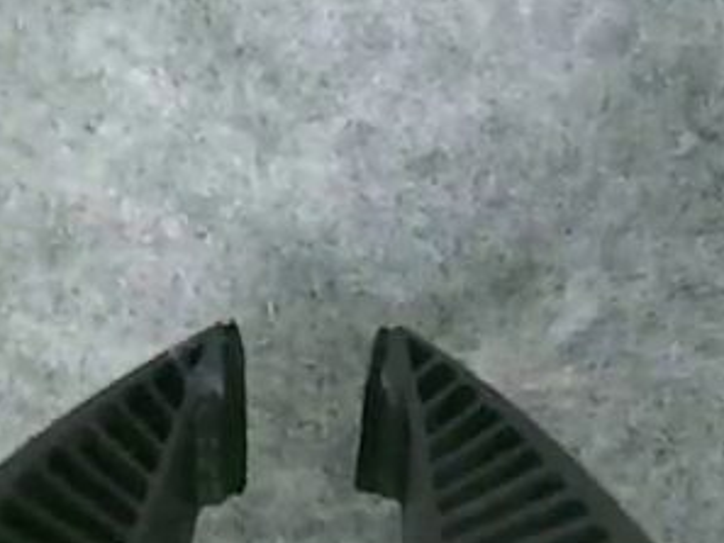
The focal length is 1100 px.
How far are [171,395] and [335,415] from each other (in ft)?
0.112

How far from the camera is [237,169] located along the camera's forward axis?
14.9 cm

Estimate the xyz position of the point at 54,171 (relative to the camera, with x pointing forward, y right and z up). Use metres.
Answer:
(0.144, -0.041, 0.013)

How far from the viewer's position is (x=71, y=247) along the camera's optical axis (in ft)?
0.474

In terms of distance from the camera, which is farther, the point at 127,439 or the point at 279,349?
the point at 279,349

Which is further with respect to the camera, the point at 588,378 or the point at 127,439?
the point at 588,378

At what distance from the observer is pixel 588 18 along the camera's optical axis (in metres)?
0.158

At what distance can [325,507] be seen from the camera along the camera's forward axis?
0.490ft

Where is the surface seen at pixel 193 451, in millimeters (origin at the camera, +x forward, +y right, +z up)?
(118, -18, -19)

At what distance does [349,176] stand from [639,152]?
0.139 feet

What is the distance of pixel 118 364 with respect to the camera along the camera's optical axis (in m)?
0.145

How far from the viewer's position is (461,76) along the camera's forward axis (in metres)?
0.155

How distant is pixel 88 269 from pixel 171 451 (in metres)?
0.043

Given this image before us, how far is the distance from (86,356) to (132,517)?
0.153 ft

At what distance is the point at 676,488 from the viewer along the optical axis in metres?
0.159

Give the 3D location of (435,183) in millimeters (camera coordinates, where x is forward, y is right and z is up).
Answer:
(154, 10, 12)

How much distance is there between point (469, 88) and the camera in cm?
15.5

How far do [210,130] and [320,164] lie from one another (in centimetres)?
1.6

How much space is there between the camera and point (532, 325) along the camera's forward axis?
0.511 ft

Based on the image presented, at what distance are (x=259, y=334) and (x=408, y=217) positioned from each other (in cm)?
2.6

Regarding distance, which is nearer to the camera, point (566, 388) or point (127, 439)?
point (127, 439)
